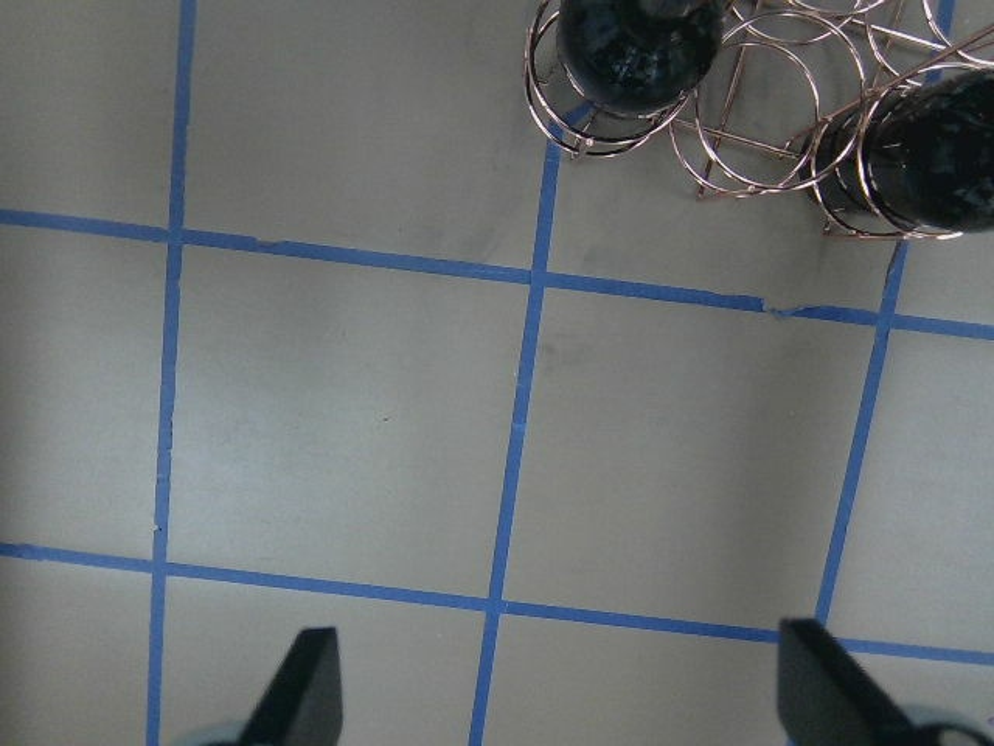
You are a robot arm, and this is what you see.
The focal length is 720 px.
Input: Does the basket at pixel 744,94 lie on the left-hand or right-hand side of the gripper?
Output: right
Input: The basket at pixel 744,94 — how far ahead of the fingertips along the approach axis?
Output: 32.1 centimetres
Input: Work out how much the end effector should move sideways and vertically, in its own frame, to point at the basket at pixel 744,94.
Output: right: 14.4 centimetres, up: 20.9 centimetres
